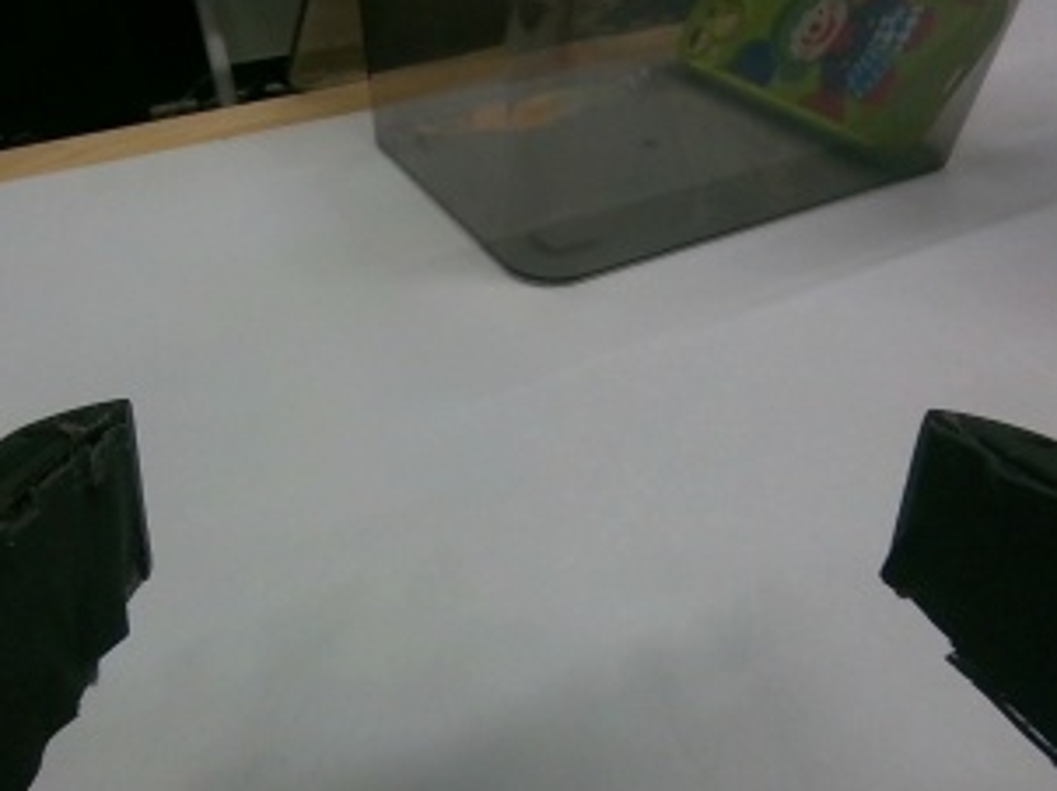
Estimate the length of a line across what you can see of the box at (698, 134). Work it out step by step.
Actual span ≈ 25.5 cm
Opposite edges: (376, 134), (957, 134)
Span in the image = 957 - 376 = 581 px
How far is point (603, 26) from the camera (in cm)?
22.1
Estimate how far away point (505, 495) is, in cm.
20.7
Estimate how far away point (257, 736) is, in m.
0.16
